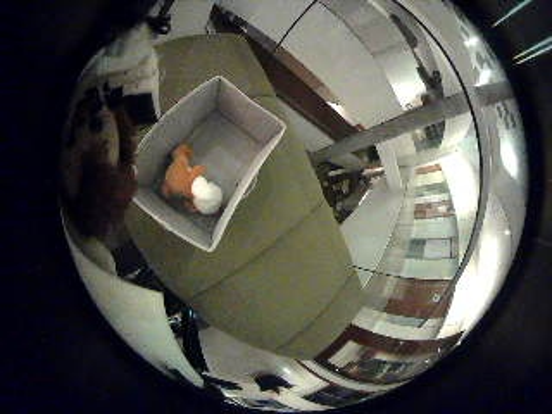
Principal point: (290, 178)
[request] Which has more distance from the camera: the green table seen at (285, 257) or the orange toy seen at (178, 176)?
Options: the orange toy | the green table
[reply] the green table
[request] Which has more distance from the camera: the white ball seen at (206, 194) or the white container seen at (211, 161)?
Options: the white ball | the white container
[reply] the white container
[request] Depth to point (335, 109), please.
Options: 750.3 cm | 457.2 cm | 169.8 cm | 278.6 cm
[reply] 457.2 cm
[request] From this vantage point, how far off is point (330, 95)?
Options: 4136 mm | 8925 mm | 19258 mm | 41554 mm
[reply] 4136 mm
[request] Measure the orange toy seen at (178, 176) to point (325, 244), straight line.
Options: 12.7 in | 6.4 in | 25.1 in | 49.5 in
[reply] 25.1 in
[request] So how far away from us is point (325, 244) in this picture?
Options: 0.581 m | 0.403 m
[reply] 0.581 m
